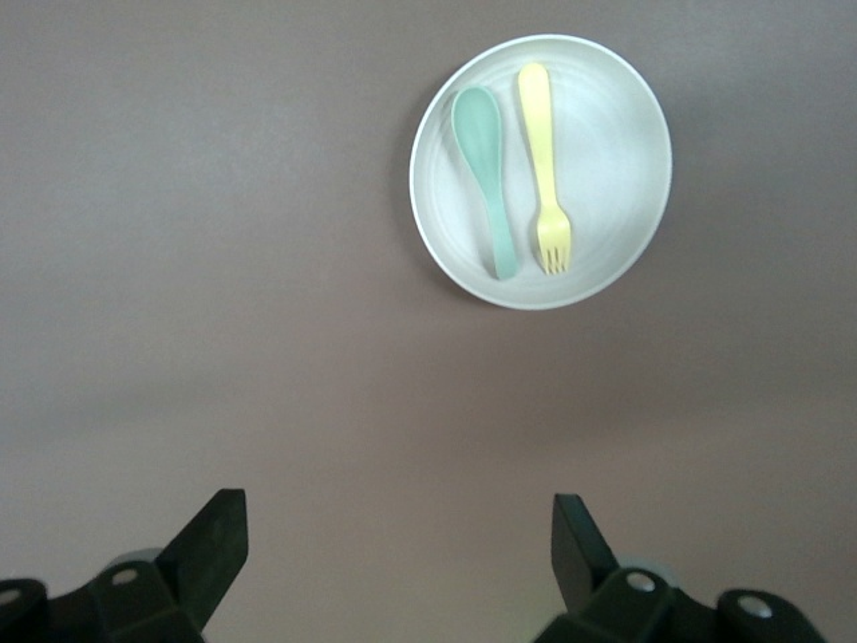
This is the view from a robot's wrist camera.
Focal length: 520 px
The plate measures 20.1 centimetres across.
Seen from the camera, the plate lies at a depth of 40.2 centimetres.
